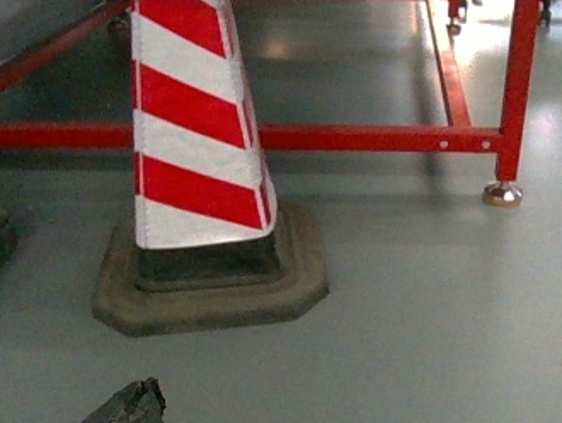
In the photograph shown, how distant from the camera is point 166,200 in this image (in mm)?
1045

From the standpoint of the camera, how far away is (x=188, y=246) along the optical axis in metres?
1.070

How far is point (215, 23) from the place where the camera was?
96.4 centimetres

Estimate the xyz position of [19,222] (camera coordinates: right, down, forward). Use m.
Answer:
(-0.503, 0.023, 1.402)

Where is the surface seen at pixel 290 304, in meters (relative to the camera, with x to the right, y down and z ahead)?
(0.016, 0.143, 1.054)

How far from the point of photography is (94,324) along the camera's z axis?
1088 mm

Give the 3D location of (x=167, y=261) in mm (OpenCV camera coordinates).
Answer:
(-172, 78, 1083)

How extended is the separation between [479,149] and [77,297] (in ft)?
2.544

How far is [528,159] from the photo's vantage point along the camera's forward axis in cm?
153.3

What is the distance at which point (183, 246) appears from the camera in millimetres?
1070

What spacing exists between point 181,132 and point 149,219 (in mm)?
142

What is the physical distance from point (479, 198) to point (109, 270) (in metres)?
0.729

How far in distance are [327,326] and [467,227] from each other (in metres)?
0.394

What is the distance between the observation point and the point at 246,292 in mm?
1079

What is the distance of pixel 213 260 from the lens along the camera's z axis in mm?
1089

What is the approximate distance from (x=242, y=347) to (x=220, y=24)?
1.504 feet

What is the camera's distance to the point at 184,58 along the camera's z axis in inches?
38.46
